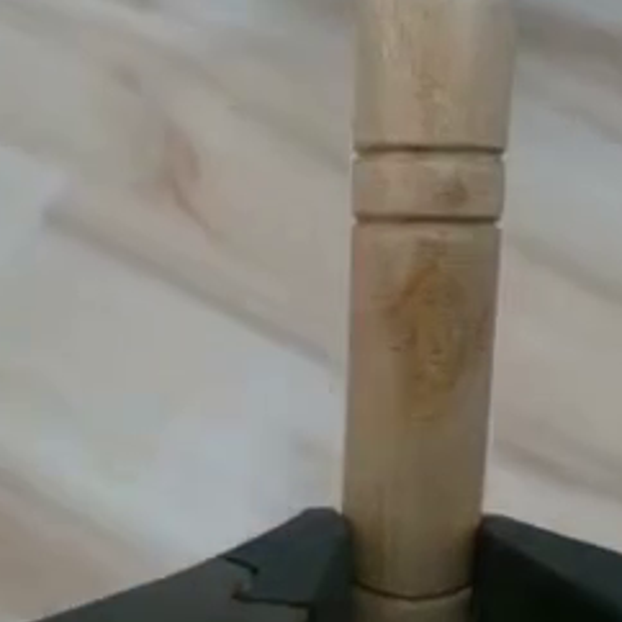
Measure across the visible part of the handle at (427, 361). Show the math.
True size ≈ 1.6 cm
Endpoints: (349, 358), (492, 365)
Apparent size = √((492 - 349)² + (365 - 358)²) = 143 px
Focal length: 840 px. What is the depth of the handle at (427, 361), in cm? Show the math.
Distance from the camera = focal length · true size / apparent size = 840 · 1.6 / 143 = 9.4 cm
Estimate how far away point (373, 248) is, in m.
0.091
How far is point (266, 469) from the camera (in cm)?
24.6
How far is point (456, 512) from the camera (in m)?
0.096
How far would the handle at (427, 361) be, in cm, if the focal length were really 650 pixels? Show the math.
Distance from the camera = focal length · true size / apparent size = 650 · 1.6 / 143 = 7.3 cm
